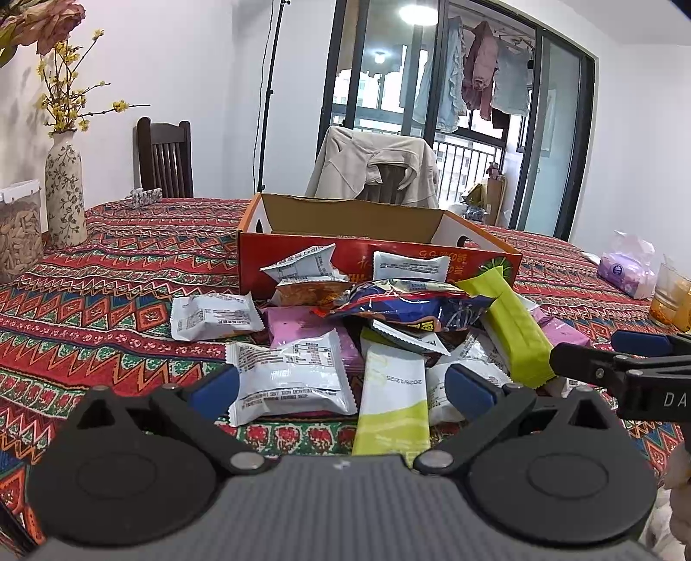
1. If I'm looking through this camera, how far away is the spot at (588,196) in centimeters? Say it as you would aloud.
two hundred sixteen centimetres
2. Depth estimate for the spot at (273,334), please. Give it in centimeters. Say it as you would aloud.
twenty-four centimetres
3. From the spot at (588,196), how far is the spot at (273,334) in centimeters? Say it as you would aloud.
three hundred six centimetres
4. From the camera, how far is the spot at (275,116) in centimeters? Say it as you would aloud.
one hundred sixty-eight centimetres
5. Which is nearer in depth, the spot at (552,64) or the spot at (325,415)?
the spot at (325,415)
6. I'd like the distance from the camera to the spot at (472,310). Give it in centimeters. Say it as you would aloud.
twenty-five centimetres
